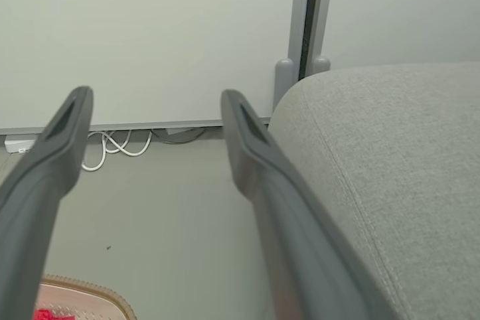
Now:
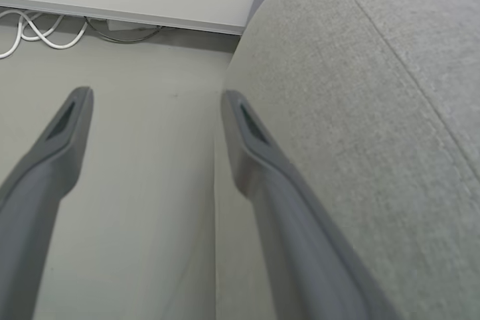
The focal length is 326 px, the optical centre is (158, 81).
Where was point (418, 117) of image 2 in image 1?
[336, 176]
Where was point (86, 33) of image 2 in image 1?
[152, 140]
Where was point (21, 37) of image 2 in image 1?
[106, 151]
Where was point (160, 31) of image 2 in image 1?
[207, 129]
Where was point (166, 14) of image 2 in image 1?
[210, 117]
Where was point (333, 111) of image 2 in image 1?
[307, 178]
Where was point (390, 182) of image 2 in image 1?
[327, 206]
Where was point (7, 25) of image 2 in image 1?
[94, 143]
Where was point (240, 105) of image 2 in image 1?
on the gripper
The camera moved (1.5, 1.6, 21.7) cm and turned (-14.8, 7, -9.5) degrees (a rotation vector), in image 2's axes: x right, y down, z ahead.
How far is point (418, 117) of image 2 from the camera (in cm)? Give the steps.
Same point in image 1: (336, 176)
Lens distortion: too large to triangulate
Depth by eye ≈ 13.0 cm
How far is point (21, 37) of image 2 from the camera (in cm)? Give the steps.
Same point in image 1: (106, 151)
Lens distortion: small
Without the rotation = (106, 151) rotated by (14.8, -7, 9.5) degrees = (61, 54)
Disparity in x = 61 − 21 = 40 px
Pixels from centre = 61 − 158 = -97 px
Depth = (focal length × move right − pixels from centre × move ahead) ÷ disparity = (326 × 1.5 − (-97) × 21.7) ÷ 40 = (489 − (-2104.9)) ÷ 40 = 2593.9 ÷ 40 = 64.8 cm
